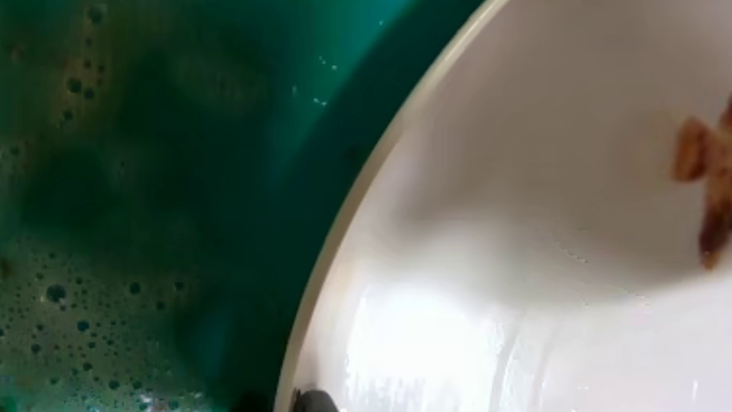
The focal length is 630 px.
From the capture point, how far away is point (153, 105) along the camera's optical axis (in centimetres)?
8.2

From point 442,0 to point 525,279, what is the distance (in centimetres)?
4.5

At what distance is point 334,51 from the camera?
0.281ft

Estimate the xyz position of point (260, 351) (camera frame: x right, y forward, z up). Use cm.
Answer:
(-1.7, 9.8, -2.3)

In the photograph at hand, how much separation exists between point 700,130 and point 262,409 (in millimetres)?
76

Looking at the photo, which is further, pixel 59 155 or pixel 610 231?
pixel 610 231

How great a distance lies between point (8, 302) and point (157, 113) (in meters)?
0.04

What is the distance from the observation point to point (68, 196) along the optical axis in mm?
83

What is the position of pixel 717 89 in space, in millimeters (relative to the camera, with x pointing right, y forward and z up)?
(51, 99, 17)

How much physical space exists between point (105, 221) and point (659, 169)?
0.271ft

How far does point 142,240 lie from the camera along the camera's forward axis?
0.288 feet

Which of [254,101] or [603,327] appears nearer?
[254,101]

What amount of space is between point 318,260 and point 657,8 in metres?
0.06

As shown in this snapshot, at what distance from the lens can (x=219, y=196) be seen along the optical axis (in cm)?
8.9

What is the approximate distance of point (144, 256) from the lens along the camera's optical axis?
8.9 centimetres

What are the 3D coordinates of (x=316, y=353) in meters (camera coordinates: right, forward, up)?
(-0.008, 0.097, -0.023)

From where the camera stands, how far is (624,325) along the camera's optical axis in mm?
110

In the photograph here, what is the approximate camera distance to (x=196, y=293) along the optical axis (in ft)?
0.30

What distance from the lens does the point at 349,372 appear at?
10.0 centimetres
